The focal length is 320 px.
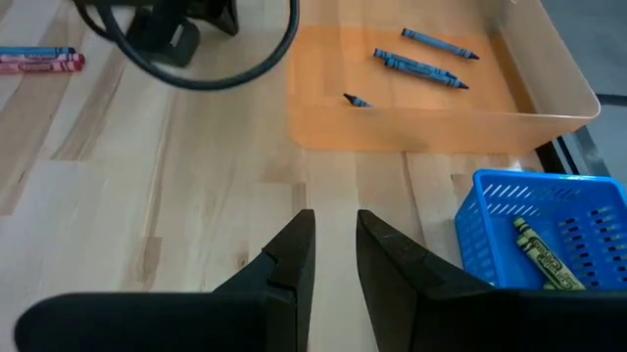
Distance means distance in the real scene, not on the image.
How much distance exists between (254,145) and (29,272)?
7.19 inches

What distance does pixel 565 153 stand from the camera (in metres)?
0.287

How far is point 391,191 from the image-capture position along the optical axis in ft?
0.899

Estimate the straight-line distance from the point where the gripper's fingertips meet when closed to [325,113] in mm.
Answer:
145

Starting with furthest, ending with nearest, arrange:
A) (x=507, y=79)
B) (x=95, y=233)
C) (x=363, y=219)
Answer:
(x=507, y=79) → (x=95, y=233) → (x=363, y=219)

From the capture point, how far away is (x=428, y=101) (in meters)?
0.325

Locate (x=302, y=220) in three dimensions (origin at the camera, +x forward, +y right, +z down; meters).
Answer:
(0.096, -0.003, 0.014)

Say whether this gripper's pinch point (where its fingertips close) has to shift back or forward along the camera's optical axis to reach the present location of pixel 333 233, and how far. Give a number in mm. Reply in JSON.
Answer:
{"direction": "forward", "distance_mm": 142}

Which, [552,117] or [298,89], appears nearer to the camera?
[552,117]

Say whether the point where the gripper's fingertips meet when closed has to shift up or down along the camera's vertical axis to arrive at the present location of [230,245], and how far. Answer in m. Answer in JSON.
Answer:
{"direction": "down", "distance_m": 0.036}

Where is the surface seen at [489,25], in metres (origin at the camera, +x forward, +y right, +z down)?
(0.369, 0.208, -0.173)

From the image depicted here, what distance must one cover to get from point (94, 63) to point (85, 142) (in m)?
0.093

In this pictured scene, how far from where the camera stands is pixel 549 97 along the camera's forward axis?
29.7 cm

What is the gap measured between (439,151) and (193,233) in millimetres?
223

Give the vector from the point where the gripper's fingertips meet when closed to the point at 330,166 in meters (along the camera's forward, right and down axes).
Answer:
(0.170, 0.006, -0.025)

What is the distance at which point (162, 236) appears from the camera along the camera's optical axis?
237 millimetres

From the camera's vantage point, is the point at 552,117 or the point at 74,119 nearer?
the point at 552,117

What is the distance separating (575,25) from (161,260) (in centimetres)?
248.9

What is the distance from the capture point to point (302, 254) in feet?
0.238

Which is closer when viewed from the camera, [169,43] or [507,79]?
[169,43]

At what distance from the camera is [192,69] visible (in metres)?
0.316

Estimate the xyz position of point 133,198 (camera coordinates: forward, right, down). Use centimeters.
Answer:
(24.9, -13.9, 1.9)

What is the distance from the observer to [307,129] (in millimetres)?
259

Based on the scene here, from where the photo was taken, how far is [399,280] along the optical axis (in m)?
0.071

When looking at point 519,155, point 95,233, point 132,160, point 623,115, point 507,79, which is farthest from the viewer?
point 623,115

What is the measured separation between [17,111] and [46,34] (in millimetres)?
98

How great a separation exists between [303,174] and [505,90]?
243mm
